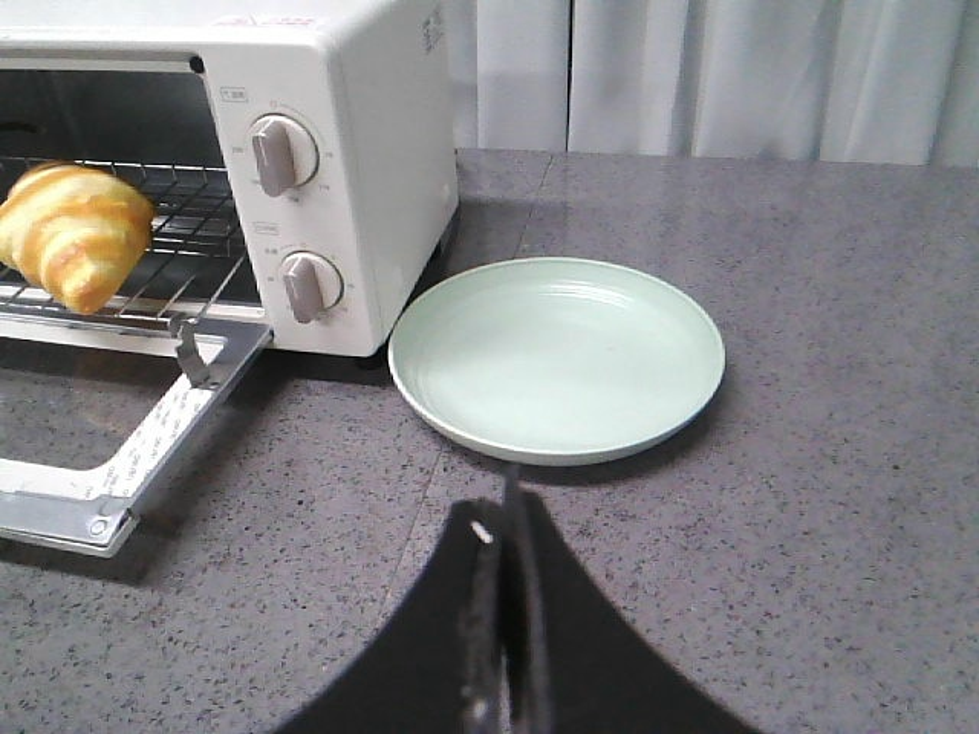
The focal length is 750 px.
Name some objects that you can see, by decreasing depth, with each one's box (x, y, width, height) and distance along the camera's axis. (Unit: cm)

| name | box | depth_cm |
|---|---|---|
| light green plate | [389, 257, 336, 209] | 46.9 |
| croissant | [0, 162, 154, 151] | 39.9 |
| white toaster oven | [0, 0, 457, 555] | 36.8 |

